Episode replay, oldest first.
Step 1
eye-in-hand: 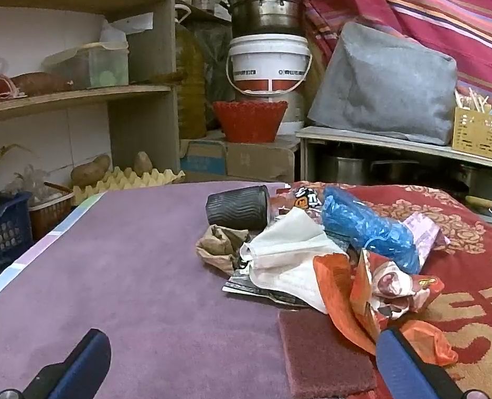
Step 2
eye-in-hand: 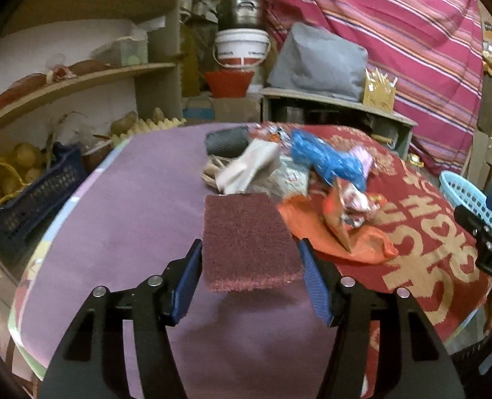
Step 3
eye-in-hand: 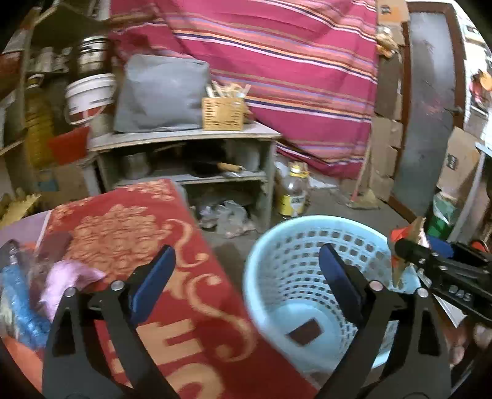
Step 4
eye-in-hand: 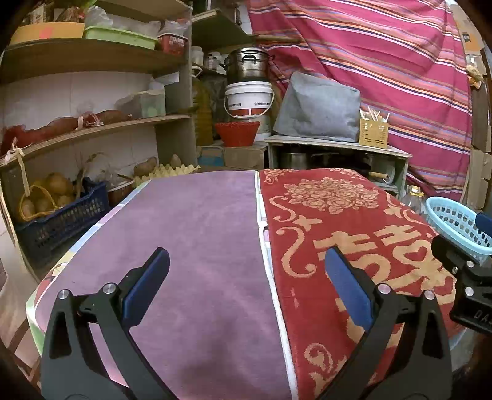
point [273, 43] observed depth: 103.7 centimeters
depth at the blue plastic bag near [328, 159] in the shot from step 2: 23.8 centimeters
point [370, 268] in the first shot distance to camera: 22.5 centimeters
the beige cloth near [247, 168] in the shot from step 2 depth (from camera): 19.6 centimeters
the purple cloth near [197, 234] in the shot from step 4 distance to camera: 30.0 centimeters
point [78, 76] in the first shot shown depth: 67.2 centimeters
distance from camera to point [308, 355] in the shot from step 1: 19.2 centimeters
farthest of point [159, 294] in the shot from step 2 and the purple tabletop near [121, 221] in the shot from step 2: the purple tabletop near [121, 221] in the shot from step 2
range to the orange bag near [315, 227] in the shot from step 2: 19.5 centimeters
